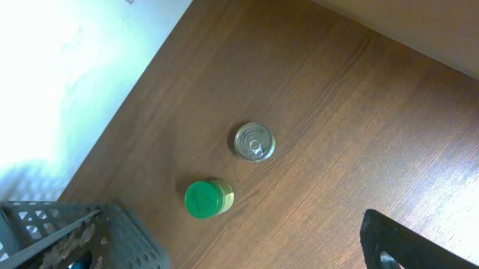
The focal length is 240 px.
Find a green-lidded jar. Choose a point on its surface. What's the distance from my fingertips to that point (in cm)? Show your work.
Where the fingertips would meet: at (236, 222), depth ≈ 9.5 cm
Green-lidded jar: at (210, 195), depth ≈ 42.2 cm
Ahead = object depth - fingertip depth = 42.2 - 9.5 = 32.7 cm
Right of the fingertips ≈ -4.6 cm
Down from the fingertips ≈ 7.3 cm
Straight-line distance = √(ahead² + right² + down²) = √(32.7² + (-4.6)² + 7.3²) = 33.8 cm
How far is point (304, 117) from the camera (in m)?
0.47
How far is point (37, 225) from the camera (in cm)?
35.8
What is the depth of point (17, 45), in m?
0.40
